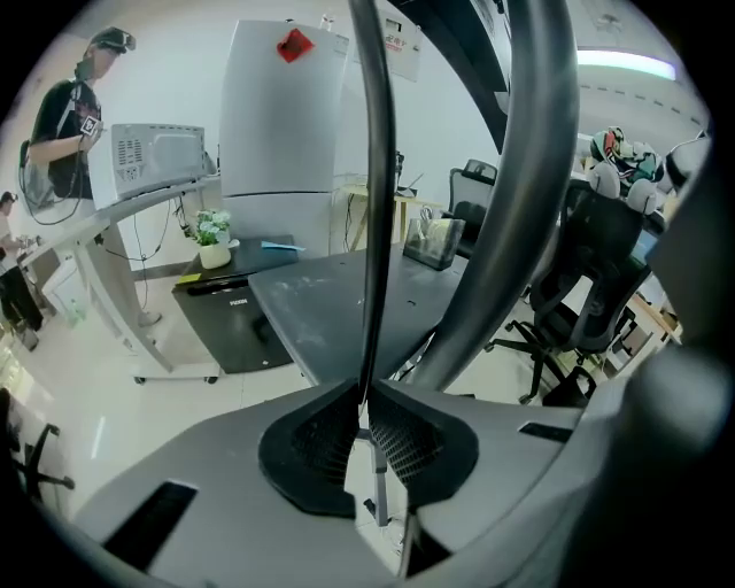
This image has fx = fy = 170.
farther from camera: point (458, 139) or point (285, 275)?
point (458, 139)
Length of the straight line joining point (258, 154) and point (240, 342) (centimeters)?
around 81.2cm
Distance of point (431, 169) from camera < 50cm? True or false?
false
